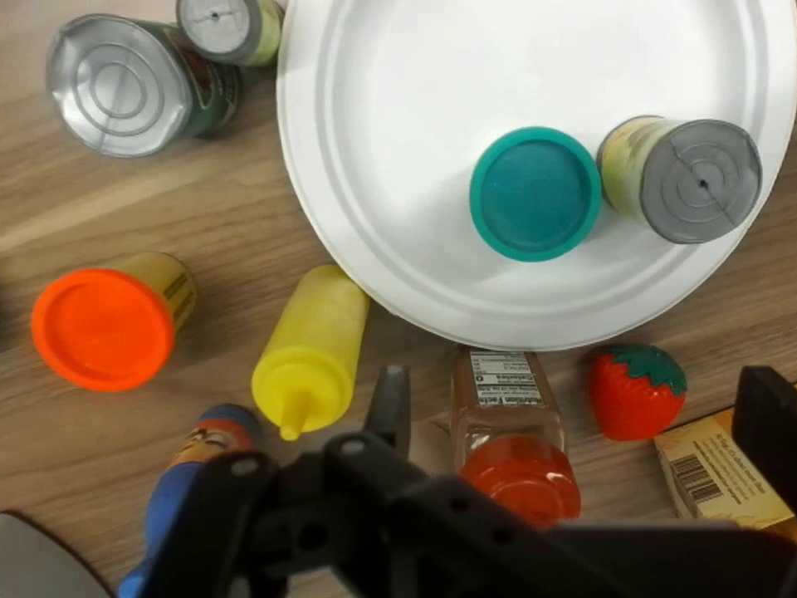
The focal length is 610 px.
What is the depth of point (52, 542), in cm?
33.1
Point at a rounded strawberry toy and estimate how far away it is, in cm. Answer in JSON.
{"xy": [637, 398], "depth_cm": 28.1}
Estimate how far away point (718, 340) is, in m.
0.318
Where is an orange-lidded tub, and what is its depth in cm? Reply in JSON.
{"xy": [102, 328], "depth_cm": 24.3}
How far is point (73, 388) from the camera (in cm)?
30.5
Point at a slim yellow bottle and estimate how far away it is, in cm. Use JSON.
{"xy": [315, 350], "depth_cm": 21.1}
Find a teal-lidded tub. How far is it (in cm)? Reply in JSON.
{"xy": [537, 193], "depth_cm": 23.1}
